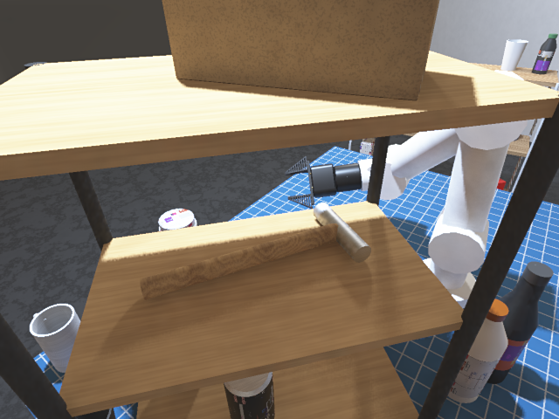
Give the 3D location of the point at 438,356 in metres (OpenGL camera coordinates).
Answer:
(0.280, -0.260, -0.613)

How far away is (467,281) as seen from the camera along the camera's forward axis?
710mm

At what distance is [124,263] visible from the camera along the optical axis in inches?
18.07

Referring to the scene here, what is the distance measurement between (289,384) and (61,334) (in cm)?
37.6

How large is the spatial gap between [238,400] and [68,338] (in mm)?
323

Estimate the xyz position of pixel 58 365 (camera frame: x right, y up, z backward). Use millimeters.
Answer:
(-375, -265, -589)

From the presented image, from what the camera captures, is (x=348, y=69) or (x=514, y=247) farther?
(x=514, y=247)

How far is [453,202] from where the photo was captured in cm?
60.6

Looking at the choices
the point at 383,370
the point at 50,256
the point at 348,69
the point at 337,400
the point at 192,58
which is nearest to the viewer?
the point at 348,69

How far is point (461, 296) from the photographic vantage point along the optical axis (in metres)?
0.679

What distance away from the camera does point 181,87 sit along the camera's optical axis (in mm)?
277

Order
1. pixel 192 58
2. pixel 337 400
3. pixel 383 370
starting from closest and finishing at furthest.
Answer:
pixel 192 58, pixel 337 400, pixel 383 370

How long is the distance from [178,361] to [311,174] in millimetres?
537

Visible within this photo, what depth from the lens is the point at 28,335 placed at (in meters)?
1.508

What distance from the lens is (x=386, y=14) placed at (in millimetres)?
216

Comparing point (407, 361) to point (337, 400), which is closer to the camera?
point (337, 400)

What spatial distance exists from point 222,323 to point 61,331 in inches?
13.59

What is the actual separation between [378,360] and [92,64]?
1.955 feet

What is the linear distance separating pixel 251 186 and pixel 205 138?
232.9cm

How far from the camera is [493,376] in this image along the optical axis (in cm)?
56.0

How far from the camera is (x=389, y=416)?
51.9cm

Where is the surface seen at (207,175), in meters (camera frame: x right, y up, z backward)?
(-0.553, 0.258, -2.663)

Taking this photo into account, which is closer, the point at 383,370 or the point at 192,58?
the point at 192,58
